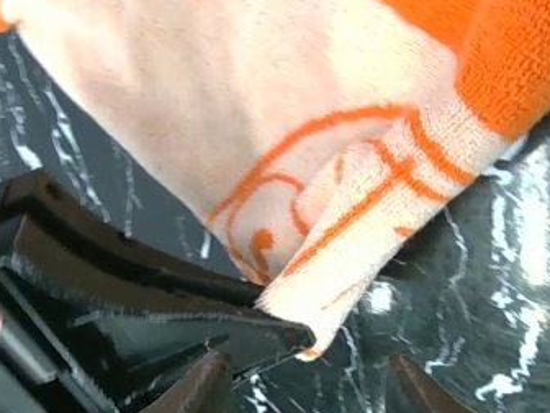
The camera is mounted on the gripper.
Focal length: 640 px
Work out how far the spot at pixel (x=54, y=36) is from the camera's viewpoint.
13.7 inches
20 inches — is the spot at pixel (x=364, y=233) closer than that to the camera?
yes
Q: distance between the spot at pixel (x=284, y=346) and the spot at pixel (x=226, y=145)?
3.9 inches
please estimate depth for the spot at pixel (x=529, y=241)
9.3 inches
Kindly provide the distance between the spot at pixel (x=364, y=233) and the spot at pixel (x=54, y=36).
8.3 inches
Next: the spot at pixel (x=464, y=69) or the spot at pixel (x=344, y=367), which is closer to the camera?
the spot at pixel (x=464, y=69)
